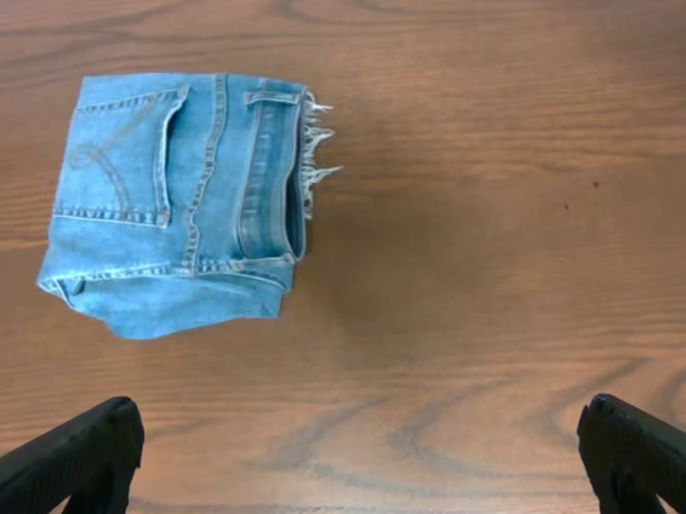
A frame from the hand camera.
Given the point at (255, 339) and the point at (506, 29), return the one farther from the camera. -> point at (506, 29)
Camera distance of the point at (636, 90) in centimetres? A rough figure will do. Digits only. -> 45
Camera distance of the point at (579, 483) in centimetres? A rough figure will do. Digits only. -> 35
